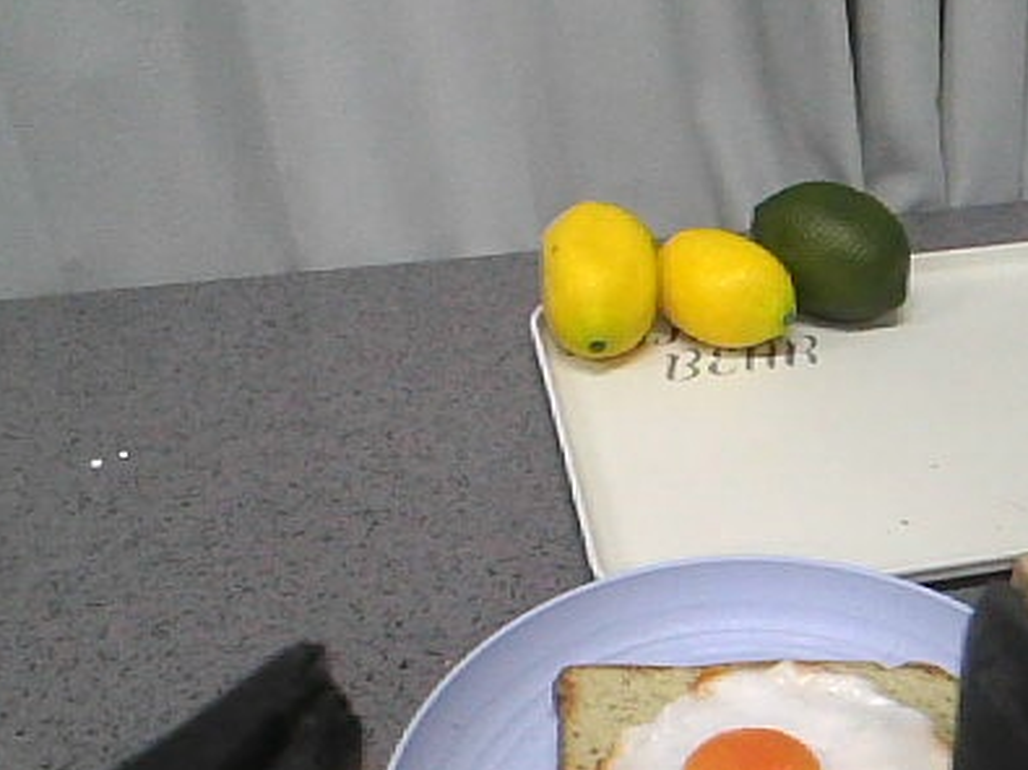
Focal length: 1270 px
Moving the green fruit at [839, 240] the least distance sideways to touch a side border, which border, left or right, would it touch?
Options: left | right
right
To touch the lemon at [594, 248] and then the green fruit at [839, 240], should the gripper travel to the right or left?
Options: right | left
right
